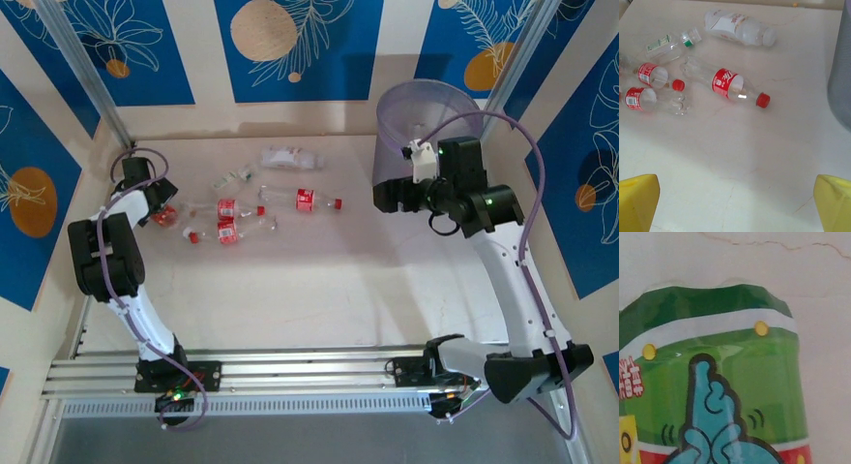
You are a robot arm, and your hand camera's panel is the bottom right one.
greater camera distance (the spot at (757, 285), the multicoloured bottle near (718, 456)):
The spot at (757, 285)
measured distance the colourful bottle near (713, 431) to the spot at (648, 297):
3.7 cm
sensor-to-colourful bottle near (713, 431) distance:
7.9 cm
the spot at (648, 297) vs the spot at (825, 456) closest:
The spot at (648, 297)
the spot at (786, 364) distance to camera:
9.2 cm
